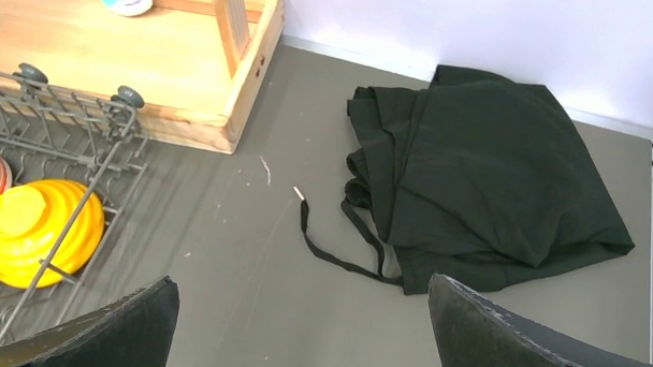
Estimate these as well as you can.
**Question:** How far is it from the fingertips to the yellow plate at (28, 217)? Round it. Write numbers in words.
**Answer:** Thirty-seven centimetres

